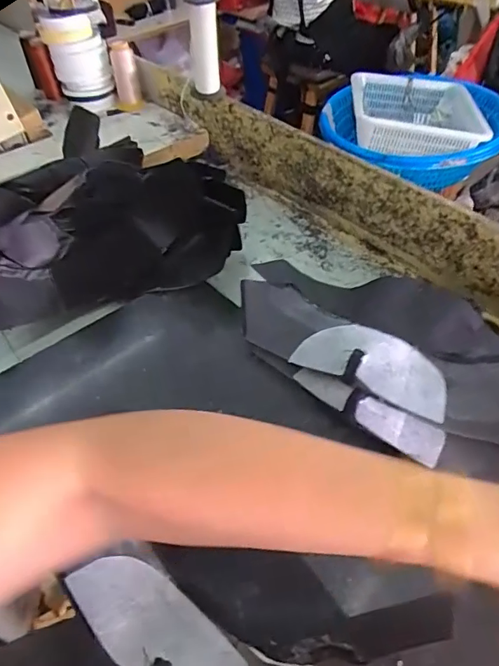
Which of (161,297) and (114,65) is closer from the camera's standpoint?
(161,297)

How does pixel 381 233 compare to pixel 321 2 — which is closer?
pixel 381 233

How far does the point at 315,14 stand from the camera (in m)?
1.625

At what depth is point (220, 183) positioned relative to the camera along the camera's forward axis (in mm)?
646

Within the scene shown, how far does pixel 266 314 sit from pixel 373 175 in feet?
0.838

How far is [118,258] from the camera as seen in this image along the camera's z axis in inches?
25.35

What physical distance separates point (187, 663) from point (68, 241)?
0.490 metres

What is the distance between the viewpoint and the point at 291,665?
0.286 meters

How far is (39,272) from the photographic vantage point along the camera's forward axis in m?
0.577

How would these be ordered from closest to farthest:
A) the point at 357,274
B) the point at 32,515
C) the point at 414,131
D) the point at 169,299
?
the point at 32,515 → the point at 169,299 → the point at 357,274 → the point at 414,131

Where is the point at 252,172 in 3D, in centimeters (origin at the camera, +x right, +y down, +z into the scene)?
(0.5, -28.6, 83.2)

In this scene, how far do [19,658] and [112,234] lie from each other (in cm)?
47.7

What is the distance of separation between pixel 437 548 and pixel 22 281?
0.519 meters

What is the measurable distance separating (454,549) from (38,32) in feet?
3.845

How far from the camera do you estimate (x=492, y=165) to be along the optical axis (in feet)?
6.115

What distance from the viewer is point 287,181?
0.767 meters

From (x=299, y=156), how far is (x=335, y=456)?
22.84 inches

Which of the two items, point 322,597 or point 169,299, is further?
point 169,299

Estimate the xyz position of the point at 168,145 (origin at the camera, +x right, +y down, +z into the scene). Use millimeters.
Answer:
(-145, -338, 842)

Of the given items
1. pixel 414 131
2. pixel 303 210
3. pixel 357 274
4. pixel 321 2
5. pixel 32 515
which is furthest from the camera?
pixel 321 2

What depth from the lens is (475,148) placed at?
120.1 centimetres

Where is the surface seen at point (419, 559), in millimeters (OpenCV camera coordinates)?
(76, 101, 209)

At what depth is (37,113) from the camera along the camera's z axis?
3.032 feet
